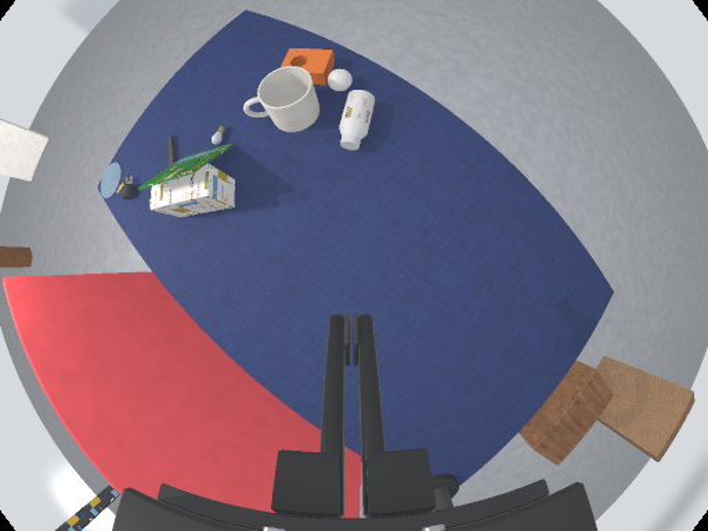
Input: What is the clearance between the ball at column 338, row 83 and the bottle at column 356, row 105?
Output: Roughly 2 cm.
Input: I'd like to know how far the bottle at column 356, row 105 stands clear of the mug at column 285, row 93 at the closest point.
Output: Roughly 5 cm.
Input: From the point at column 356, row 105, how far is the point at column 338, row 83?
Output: Roughly 7 cm.
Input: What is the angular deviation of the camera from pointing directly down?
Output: Roughly 2°.
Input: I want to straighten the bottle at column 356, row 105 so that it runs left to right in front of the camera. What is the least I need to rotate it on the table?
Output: Roughly 78°.
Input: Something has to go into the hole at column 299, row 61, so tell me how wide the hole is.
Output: Roughly 3 cm.
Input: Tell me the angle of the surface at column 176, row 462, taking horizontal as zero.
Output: Roughly 90°.
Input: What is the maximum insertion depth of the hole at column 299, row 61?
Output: Roughly 2 cm.
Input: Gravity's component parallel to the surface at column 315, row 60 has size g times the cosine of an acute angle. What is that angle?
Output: Roughly 90°.
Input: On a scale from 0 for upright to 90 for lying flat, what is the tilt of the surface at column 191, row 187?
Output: Roughly 90°.
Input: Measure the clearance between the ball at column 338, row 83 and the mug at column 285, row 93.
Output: Roughly 3 cm.
